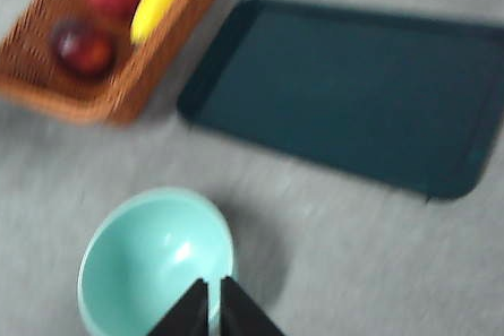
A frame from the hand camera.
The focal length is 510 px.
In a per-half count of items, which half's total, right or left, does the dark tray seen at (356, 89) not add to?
left
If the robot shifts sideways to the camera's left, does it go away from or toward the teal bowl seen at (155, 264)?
toward
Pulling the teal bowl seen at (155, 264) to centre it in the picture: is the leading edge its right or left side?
right
